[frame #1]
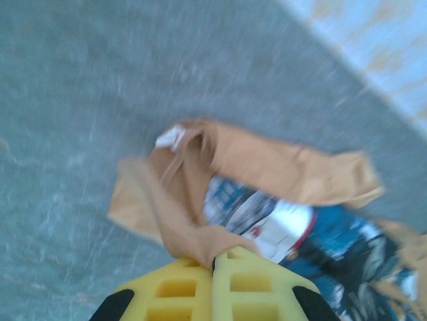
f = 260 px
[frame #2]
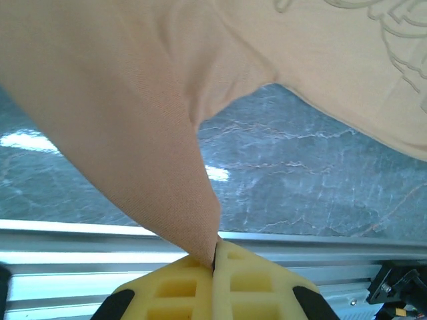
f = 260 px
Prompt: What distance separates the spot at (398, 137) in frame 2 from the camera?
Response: 24.9 cm

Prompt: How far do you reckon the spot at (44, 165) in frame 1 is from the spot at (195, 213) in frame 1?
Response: 17.5 cm

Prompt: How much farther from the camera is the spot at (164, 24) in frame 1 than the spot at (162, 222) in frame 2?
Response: 27.2 cm

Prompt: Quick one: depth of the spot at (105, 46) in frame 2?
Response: 10.7 cm

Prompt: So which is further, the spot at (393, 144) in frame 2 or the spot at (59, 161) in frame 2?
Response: The spot at (393, 144) in frame 2

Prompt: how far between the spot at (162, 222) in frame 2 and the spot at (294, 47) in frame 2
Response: 14.6 cm

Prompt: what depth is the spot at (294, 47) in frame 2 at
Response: 17.0 cm

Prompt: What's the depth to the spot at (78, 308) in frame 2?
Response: 18.8 cm

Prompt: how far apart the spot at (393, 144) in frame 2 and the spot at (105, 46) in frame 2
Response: 26.5 cm

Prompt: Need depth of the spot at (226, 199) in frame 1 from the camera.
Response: 34.1 cm

